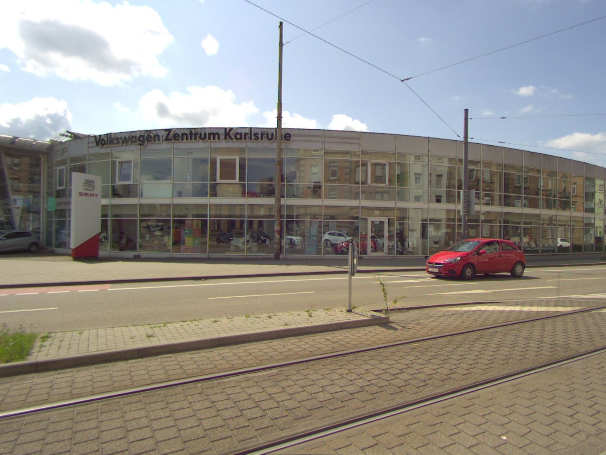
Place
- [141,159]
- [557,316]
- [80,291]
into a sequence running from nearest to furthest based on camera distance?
[557,316], [80,291], [141,159]

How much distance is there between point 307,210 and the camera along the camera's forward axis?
22415mm

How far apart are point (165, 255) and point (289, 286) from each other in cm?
1259

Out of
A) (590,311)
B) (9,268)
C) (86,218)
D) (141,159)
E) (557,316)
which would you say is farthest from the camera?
(141,159)

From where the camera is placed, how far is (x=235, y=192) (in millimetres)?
21327

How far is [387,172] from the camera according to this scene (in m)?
25.4

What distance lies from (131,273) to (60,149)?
16997mm

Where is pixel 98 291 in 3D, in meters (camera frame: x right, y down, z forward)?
(-5.49, 1.66, 10.05)

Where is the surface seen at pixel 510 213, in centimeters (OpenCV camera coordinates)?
(1516, -98, 2711)

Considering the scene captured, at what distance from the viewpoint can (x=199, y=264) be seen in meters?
16.4

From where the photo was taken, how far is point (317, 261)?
1822 cm

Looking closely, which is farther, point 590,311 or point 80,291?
point 80,291

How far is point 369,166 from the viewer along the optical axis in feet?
87.2

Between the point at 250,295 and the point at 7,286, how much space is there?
7.79m

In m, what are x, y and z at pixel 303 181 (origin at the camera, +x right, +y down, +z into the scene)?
(0.04, -2.62, 22.32)

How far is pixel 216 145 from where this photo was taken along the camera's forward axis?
863 inches

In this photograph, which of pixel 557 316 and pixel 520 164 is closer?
pixel 557 316

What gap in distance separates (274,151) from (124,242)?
12144 millimetres

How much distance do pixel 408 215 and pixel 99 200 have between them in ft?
63.8

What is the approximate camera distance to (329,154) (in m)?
22.8

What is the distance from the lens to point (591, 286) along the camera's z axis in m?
10.6

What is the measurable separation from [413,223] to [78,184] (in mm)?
19942

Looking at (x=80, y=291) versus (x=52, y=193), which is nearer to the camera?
(x=80, y=291)
